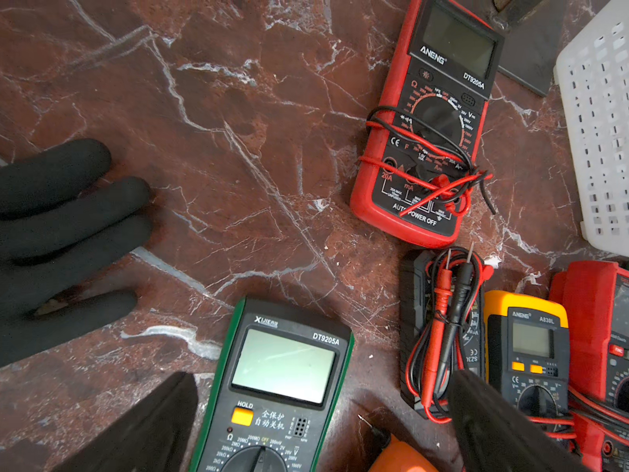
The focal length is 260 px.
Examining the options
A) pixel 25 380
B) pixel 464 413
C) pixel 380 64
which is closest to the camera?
pixel 464 413

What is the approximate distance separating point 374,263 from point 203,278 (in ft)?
0.435

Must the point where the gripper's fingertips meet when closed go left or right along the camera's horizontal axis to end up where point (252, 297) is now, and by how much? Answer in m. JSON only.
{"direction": "left", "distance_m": 0.044}

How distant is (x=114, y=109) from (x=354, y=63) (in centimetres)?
18.4

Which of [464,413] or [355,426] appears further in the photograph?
[355,426]

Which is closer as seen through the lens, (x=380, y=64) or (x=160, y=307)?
(x=160, y=307)

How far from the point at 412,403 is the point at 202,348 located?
0.520 feet

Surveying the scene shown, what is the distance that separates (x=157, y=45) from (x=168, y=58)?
0.033 ft

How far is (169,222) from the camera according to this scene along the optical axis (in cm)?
18.9

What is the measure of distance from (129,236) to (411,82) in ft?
0.719

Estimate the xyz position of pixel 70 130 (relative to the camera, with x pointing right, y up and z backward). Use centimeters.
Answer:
(-16.1, 6.5, -17.9)

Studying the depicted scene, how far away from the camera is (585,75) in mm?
241

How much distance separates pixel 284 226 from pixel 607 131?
298 mm

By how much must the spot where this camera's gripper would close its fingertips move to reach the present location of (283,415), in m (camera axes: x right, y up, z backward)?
(-0.023, -0.060, -0.079)

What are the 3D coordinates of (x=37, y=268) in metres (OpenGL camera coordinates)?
(-0.154, -0.017, -0.152)

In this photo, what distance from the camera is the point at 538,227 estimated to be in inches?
10.28

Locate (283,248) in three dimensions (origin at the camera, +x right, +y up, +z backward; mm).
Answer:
(-24, -9, -205)

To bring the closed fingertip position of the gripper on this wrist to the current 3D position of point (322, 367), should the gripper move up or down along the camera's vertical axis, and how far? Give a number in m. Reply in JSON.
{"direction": "down", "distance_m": 0.034}

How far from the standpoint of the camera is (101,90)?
18.3cm

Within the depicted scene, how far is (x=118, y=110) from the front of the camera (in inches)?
7.29

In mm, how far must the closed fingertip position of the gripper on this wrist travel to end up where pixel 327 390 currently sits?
100

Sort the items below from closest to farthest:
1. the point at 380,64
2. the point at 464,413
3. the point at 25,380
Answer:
the point at 464,413, the point at 25,380, the point at 380,64

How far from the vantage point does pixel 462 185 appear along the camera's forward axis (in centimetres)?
19.1

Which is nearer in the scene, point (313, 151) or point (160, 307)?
point (160, 307)

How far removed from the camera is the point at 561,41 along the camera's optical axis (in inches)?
10.98

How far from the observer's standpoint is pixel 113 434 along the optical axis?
6.8 cm

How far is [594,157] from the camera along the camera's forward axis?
0.799ft
